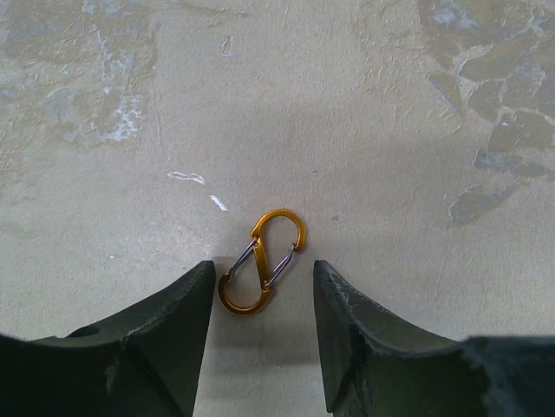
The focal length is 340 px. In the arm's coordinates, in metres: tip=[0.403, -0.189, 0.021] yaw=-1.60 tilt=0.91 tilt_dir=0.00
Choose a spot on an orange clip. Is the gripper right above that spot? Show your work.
Orange clip: pixel (260, 274)
Where the gripper would land: (263, 267)
Error right in the image ≈ -0.001 m
Error up in the image ≈ -0.003 m
Image right, in the arm's axes = (cos(yaw), sin(yaw)) = (cos(-1.60), sin(-1.60)) = (-0.029, -1.000)
Image up, in the arm's axes = (-sin(yaw), cos(yaw)) = (1.000, -0.029)
Move = error right × image right + error up × image up = -0.001 × (-0.029, -1.000) + (-0.003) × (1.000, -0.029) = (-0.003, 0.001) m
Target = tip + move = (0.403, -0.189) + (-0.003, 0.001) = (0.400, -0.188) m
Length of the move = √((-0.003)² + 0.001²) = 0.003 m
Lined up (within 0.02 m)? 0.003 < 0.02, so yes
